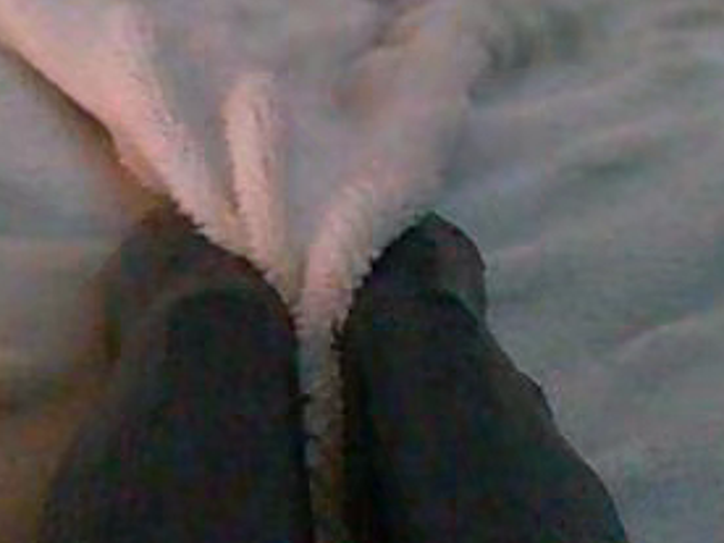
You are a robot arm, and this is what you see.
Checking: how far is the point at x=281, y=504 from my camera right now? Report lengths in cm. 6.2 cm.
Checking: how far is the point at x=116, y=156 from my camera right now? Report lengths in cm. 10.4 cm.
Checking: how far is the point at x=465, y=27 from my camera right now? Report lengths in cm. 14.2 cm.
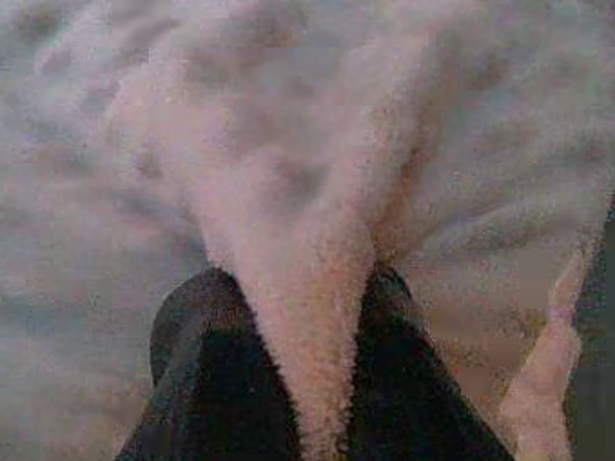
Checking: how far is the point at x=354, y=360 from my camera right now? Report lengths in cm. 6.7 cm.
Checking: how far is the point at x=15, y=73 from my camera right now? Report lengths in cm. 13.0 cm.
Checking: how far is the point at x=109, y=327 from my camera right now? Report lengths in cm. 9.5 cm.
